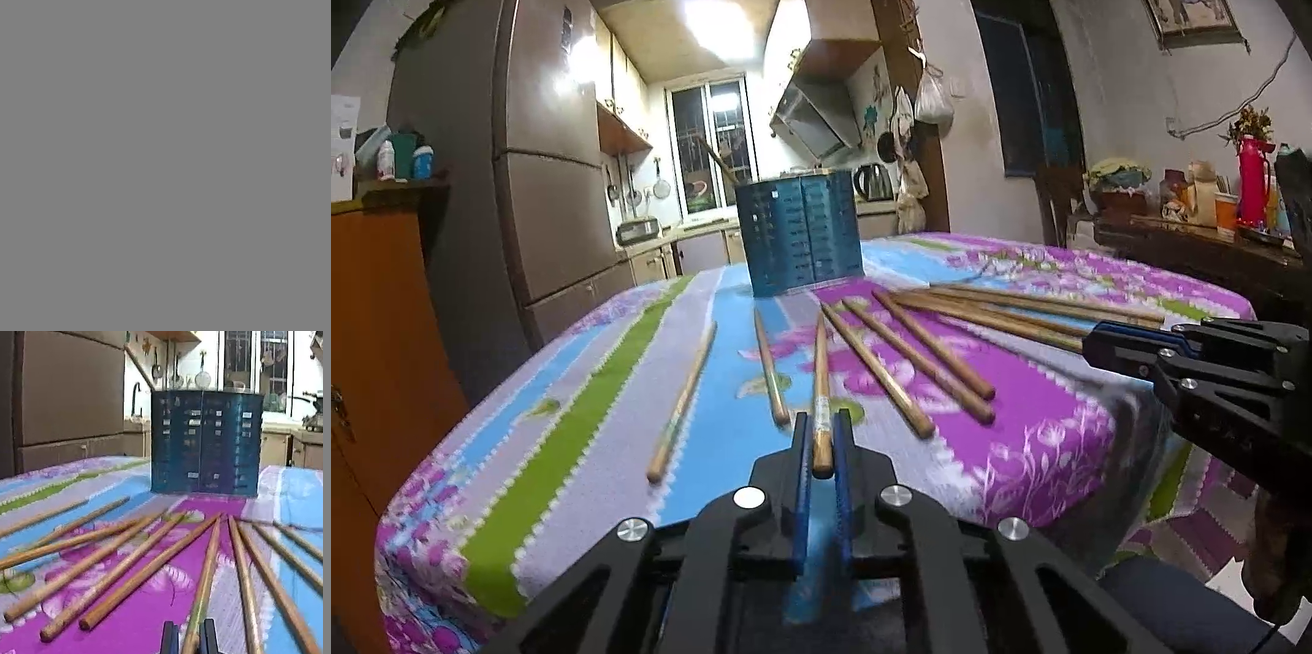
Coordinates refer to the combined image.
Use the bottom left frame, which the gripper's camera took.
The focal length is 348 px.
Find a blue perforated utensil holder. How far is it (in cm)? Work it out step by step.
Location: (207, 449)
Opposite edges: (151, 440), (260, 444)
Apparent size = √((260 − 151)² + (444 − 440)²) = 109 px
Real size ≈ 14.4 cm
Distance = focal length × real size / apparent size = 348 × 14.4 / 109 = 46.0 cm
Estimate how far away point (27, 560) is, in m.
0.229
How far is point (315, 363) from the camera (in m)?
2.951
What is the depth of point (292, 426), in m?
2.912
